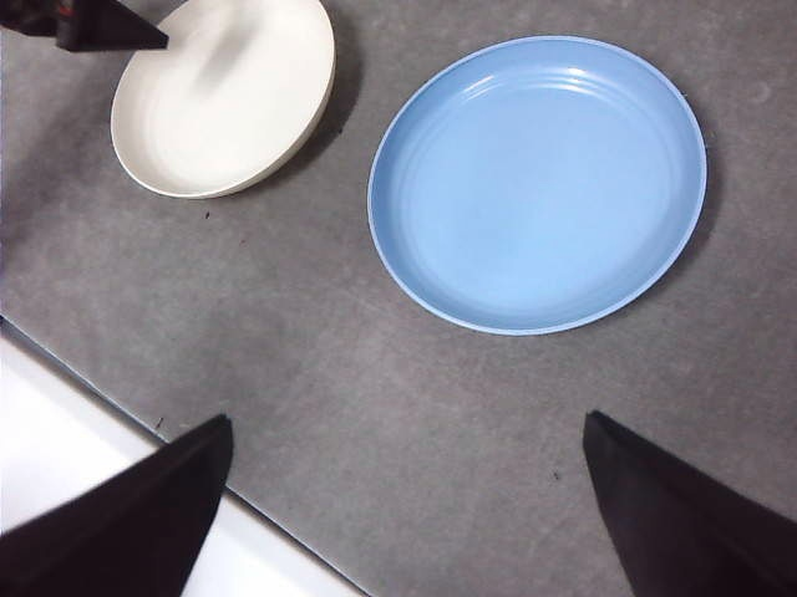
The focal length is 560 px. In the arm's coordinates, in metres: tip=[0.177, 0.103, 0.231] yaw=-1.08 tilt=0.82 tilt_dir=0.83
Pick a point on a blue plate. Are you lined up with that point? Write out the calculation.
Blue plate: pixel (538, 180)
Going straight down, the gripper lands at: (535, 491)
Gap right in the picture ~ 0.018 m
Gap up in the picture ~ 0.187 m
Picture right, in the arm's axes = (cos(yaw), sin(yaw)) = (cos(-1.08), sin(-1.08)) = (0.471, -0.882)
Picture up, in the arm's axes = (-sin(yaw), cos(yaw)) = (0.882, 0.471)
Move = gap right * picture right + gap up * picture up = 0.018 * (0.471, -0.882) + 0.187 * (0.882, 0.471) = (0.173, 0.072) m
Target = tip + move = (0.177, 0.103) + (0.173, 0.072) = (0.350, 0.175) m
Distance to move = sqrt(0.173**2 + 0.072**2) = 0.187 m
Lined up (within 0.02 m)? 0.187 >= 0.02, so no
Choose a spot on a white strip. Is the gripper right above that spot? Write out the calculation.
White strip: pixel (50, 442)
Going straight down, the gripper lands at: (535, 491)
Gap right in the picture ~ -0.343 m
Gap up in the picture ~ 0.036 m
Picture right, in the arm's axes = (cos(yaw), sin(yaw)) = (cos(-1.08), sin(-1.08)) = (0.471, -0.882)
Picture up, in the arm's axes = (-sin(yaw), cos(yaw)) = (0.882, 0.471)
Move = gap right * picture right + gap up * picture up = -0.343 * (0.471, -0.882) + 0.036 * (0.882, 0.471) = (-0.130, 0.319) m
Target = tip + move = (0.177, 0.103) + (-0.130, 0.319) = (0.047, 0.422) m
Distance to move = sqrt((-0.130)**2 + 0.319**2) = 0.344 m
Lined up (within 0.02 m)? 0.344 >= 0.02, so no
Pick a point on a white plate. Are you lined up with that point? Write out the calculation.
White plate: pixel (224, 95)
Going straight down, the gripper lands at: (535, 491)
Gap right in the picture ~ -0.223 m
Gap up in the picture ~ 0.306 m
Picture right, in the arm's axes = (cos(yaw), sin(yaw)) = (cos(-1.08), sin(-1.08)) = (0.471, -0.882)
Picture up, in the arm's axes = (-sin(yaw), cos(yaw)) = (0.882, 0.471)
Move = gap right * picture right + gap up * picture up = -0.223 * (0.471, -0.882) + 0.306 * (0.882, 0.471) = (0.165, 0.341) m
Target = tip + move = (0.177, 0.103) + (0.165, 0.341) = (0.342, 0.444) m
Distance to move = sqrt(0.165**2 + 0.341**2) = 0.379 m
Lined up (within 0.02 m)? 0.379 >= 0.02, so no
